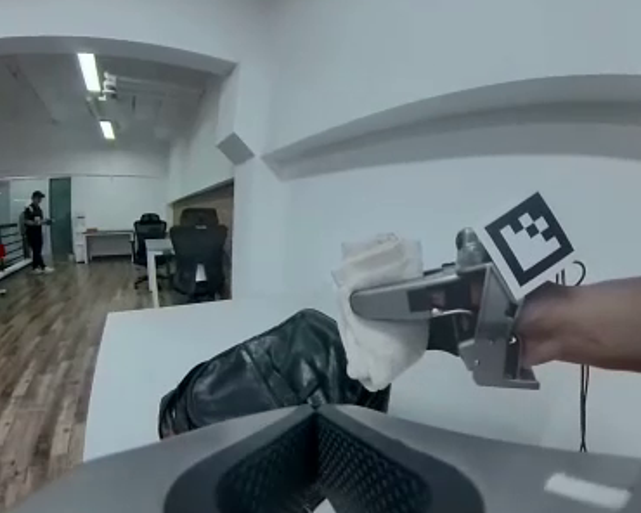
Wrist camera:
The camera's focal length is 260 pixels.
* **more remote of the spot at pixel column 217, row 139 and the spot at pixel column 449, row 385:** The spot at pixel column 217, row 139.
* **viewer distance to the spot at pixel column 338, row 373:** 340 millimetres.
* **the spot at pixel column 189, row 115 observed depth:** 3943 millimetres.
